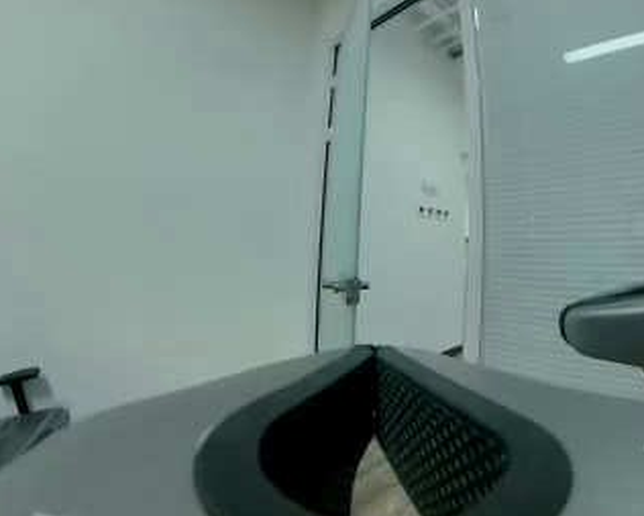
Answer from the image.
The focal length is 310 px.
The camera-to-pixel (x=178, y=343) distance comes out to 139 cm.
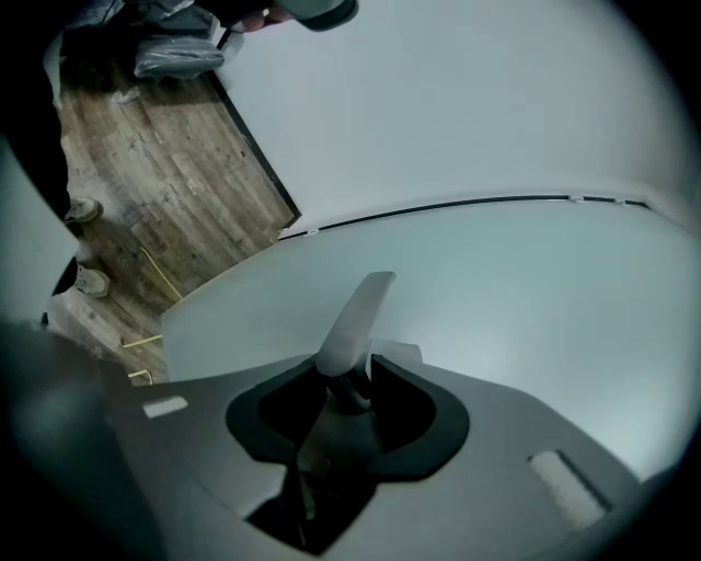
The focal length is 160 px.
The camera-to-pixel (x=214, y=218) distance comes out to 70 cm.
